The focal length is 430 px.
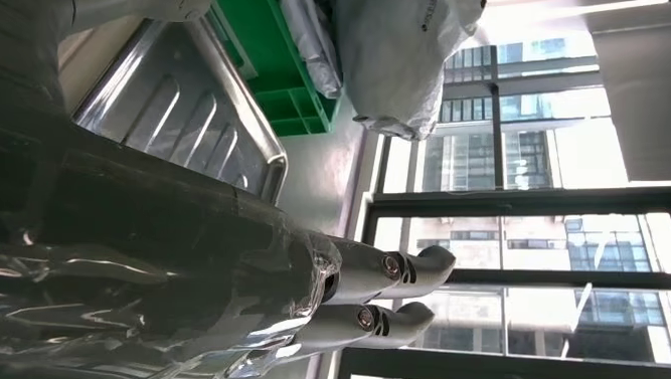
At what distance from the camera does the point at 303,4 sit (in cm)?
43.9

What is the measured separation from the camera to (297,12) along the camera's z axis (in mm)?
438

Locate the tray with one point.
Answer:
(174, 109)

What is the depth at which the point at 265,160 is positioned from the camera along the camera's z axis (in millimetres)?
487

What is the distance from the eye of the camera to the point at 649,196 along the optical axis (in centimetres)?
232.7

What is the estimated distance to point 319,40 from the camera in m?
0.47

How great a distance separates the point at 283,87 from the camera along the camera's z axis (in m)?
0.50

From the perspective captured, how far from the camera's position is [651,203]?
2.32 meters
